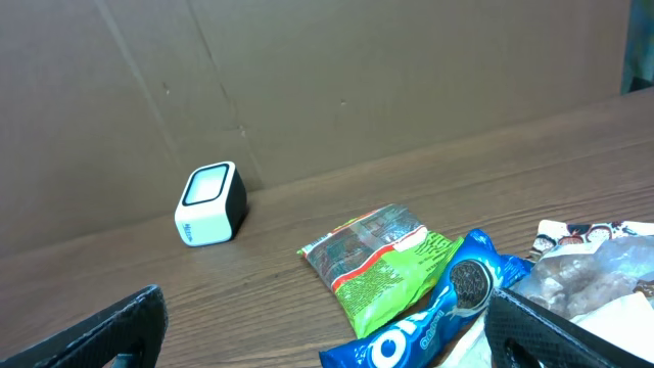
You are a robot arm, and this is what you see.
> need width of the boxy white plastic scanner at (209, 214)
4.4 inches
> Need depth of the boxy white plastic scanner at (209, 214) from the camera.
19.5 inches
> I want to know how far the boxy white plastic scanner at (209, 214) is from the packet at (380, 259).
11.0 inches
